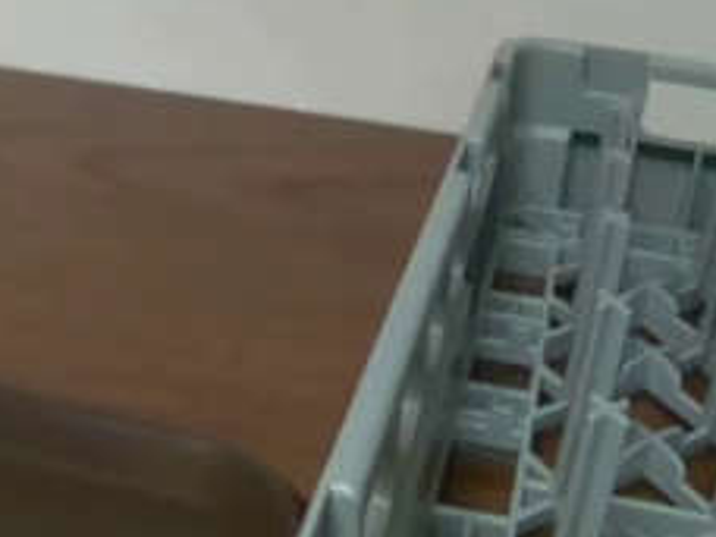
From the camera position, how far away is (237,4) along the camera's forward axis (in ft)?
1.979

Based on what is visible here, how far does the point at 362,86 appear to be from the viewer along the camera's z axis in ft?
2.004

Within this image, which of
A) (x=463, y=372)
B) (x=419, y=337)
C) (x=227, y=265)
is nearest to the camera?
(x=419, y=337)

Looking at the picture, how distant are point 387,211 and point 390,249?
1.58 inches

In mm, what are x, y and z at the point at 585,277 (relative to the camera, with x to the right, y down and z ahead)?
(97, 4, 427)

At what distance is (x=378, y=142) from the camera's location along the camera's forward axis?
1.966 feet

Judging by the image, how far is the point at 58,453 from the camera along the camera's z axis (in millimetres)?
353

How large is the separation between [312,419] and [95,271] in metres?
0.135

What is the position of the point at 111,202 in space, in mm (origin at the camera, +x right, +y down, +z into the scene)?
(-119, -32, 512)

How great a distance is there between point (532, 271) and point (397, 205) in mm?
93

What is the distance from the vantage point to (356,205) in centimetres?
53.1

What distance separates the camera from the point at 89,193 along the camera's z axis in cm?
52.0

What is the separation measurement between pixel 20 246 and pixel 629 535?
300 millimetres

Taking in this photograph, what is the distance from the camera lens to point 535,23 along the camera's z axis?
0.571m

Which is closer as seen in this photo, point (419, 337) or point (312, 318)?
point (419, 337)

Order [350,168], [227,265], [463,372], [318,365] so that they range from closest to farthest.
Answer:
[463,372] → [318,365] → [227,265] → [350,168]

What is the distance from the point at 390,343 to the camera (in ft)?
0.831

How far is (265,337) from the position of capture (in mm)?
423

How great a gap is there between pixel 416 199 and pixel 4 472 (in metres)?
0.264

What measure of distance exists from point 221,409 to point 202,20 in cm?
30.6

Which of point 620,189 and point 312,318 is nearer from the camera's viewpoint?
point 312,318

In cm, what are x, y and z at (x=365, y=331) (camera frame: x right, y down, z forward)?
(0.4, 2.6, 43.2)
